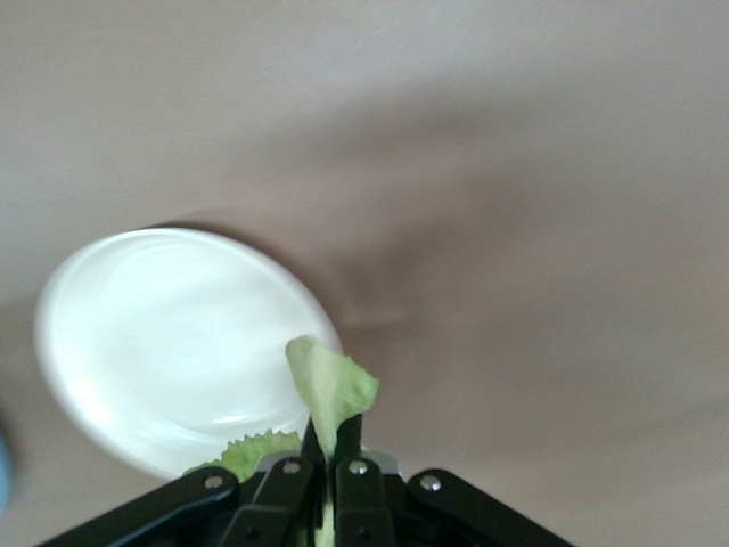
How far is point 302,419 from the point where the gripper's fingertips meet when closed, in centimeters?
15.8

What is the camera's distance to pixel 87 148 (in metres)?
0.261

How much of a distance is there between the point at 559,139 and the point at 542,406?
0.180 m

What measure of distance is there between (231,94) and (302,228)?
84 millimetres

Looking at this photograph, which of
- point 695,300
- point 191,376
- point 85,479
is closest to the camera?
point 695,300

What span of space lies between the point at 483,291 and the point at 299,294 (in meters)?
0.114

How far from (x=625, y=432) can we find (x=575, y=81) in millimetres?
239

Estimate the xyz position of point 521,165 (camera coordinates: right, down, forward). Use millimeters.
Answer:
(85, -61, 244)

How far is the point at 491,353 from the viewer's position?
293 millimetres

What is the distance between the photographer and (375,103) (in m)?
0.238

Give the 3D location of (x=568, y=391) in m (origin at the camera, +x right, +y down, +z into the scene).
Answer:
(0.138, 0.079, 0.300)

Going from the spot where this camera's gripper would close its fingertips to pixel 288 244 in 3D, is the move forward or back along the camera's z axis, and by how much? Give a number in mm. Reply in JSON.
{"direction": "forward", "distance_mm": 110}

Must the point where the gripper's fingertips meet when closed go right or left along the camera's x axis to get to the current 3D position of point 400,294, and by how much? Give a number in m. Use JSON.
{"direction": "right", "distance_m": 0.032}

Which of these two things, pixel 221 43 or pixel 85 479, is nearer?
pixel 221 43

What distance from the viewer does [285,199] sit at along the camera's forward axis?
263mm

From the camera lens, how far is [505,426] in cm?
31.5

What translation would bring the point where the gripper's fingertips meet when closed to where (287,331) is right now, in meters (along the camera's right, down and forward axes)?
(-0.042, -0.023, 0.126)

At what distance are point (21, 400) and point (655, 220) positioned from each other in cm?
46.6

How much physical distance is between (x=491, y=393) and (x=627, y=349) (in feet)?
0.301

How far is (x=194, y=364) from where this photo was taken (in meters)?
0.310

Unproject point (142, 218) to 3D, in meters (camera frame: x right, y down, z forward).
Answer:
(-0.141, -0.036, 0.275)

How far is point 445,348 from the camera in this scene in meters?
0.294

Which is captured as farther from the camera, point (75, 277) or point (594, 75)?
point (75, 277)

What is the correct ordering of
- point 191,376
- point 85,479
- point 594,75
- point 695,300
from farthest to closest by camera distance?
point 85,479, point 191,376, point 695,300, point 594,75

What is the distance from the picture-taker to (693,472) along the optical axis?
319 mm

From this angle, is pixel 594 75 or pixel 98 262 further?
pixel 98 262

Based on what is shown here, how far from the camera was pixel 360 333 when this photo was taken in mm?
295
